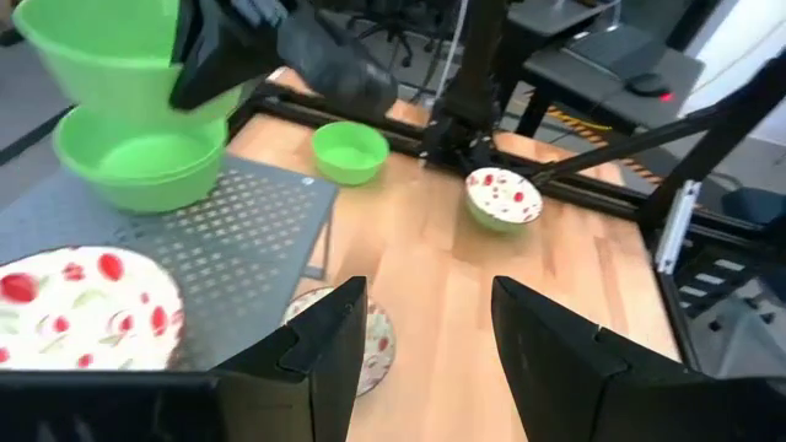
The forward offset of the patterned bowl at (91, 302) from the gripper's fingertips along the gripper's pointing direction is 11.8 cm.
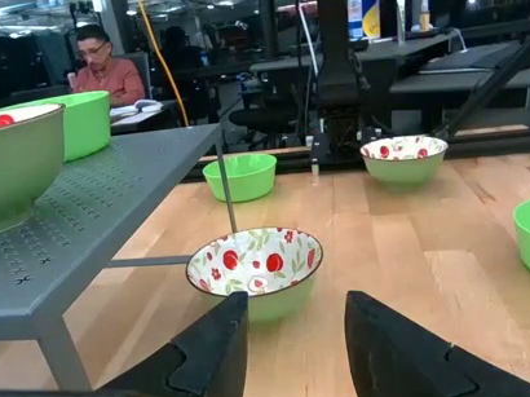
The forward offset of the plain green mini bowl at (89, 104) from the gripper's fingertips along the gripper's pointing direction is 28.9 cm.
